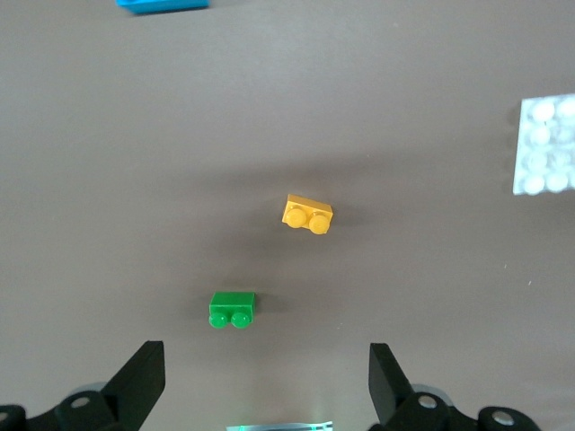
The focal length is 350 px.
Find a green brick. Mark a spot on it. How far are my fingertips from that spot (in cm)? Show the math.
Where the fingertips would meet: at (268, 350), depth: about 16.4 cm
Green brick: at (232, 310), depth: about 50.3 cm
Forward = object depth - fingertip depth = 50.3 - 16.4 = 33.9 cm
Right of the fingertips: about -7.4 cm
Down from the fingertips: about 6.9 cm
Distance = sqrt(forward^2 + right^2 + down^2) = sqrt(33.9^2 + (-7.4)^2 + 6.9^2) = 35.4 cm
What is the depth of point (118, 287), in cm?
53.2
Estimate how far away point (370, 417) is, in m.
0.625
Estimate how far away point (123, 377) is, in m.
0.117
